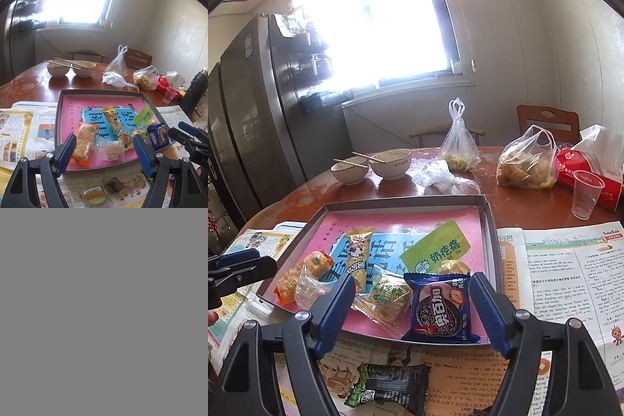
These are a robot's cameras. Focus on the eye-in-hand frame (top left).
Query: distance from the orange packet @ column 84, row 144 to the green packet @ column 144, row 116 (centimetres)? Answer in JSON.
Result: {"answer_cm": 19.0}
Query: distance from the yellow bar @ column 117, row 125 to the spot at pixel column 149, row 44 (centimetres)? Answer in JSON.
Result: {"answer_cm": 144.4}
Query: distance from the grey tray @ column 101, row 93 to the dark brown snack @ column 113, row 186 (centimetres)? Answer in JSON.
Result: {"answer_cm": 26.7}
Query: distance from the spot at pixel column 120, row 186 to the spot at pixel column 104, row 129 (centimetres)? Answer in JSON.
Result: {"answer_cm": 14.1}
